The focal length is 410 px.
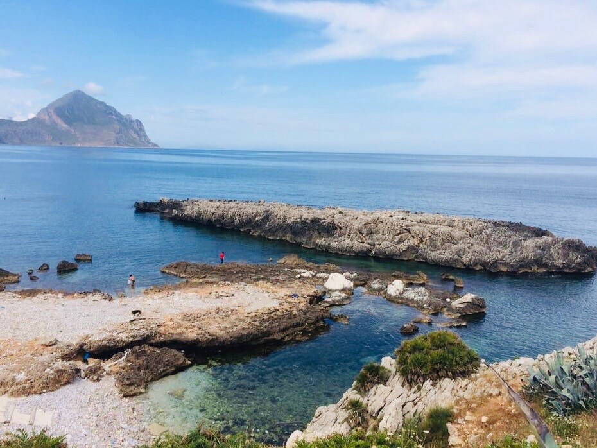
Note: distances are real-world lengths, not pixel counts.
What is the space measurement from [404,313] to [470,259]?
20204 millimetres

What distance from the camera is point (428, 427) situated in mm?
15359

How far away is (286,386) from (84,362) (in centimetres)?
1314

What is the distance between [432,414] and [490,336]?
20208mm

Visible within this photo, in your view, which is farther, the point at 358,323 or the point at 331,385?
the point at 358,323

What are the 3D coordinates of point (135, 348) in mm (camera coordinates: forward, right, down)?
(27281, -10903, 8365)

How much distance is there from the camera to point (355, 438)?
15250mm

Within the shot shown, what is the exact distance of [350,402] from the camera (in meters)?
19.2

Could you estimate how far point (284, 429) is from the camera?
21.1 meters

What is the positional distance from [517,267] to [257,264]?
32.9m

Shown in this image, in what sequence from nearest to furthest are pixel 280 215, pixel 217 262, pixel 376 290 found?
pixel 376 290 < pixel 217 262 < pixel 280 215

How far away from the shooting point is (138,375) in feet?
81.1

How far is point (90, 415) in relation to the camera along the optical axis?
69.4ft

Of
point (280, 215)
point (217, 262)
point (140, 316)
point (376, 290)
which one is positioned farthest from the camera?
point (280, 215)

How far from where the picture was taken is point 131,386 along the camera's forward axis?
941 inches

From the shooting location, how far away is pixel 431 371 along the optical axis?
18922 mm

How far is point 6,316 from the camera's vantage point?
103ft

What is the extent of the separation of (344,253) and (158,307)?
100 ft

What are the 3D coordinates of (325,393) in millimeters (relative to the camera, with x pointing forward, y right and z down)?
(24562, 1646, 10203)

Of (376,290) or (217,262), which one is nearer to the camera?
(376,290)

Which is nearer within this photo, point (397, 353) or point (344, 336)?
point (397, 353)

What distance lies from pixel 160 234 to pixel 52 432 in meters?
48.6

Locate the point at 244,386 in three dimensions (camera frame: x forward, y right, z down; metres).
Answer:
(25.03, -3.30, 9.96)
